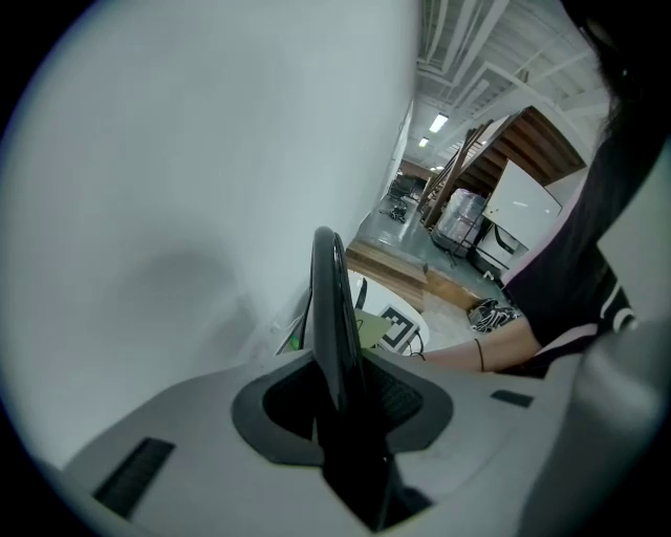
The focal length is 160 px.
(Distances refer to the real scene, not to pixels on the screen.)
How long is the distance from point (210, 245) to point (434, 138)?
6356 mm

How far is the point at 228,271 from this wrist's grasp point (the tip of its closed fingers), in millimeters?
336

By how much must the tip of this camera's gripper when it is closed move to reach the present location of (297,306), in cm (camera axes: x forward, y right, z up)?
(81.6, -25.9, -16.7)

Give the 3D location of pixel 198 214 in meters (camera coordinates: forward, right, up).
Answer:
(0.202, -0.230, 0.092)

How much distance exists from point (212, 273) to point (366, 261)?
166.7cm

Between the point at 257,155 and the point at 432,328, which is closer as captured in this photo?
the point at 257,155

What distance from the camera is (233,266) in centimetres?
32.9

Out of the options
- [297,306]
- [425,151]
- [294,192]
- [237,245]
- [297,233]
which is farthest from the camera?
[425,151]

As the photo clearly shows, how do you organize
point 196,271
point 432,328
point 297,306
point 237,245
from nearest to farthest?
1. point 196,271
2. point 237,245
3. point 297,306
4. point 432,328

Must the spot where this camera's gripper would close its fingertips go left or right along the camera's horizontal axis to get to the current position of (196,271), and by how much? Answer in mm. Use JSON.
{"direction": "left", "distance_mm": 272}

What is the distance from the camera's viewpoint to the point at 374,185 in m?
1.885

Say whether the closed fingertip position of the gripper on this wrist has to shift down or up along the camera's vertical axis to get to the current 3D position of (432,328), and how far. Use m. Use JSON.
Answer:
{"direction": "down", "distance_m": 0.563}

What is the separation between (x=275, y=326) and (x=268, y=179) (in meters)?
0.617

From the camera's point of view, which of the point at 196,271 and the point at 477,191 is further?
the point at 477,191

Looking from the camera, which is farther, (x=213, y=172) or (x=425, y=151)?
(x=425, y=151)

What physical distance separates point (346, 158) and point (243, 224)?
62.6cm

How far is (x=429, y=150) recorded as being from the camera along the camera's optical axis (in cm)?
456.5

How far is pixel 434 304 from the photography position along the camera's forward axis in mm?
1785

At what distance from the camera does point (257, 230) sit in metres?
0.361

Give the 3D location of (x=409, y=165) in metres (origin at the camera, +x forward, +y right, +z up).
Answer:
(5.226, 2.753, 4.116)

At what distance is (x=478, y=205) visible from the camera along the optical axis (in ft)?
6.435

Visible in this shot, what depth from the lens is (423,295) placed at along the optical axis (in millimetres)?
1698

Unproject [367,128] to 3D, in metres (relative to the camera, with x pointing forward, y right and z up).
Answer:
(0.733, 0.166, 0.828)

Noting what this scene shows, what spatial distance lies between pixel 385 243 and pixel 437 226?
1.510 meters

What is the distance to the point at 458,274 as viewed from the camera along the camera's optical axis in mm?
1970

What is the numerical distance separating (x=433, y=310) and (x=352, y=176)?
1.683m

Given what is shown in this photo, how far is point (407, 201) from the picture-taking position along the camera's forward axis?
16.956 ft
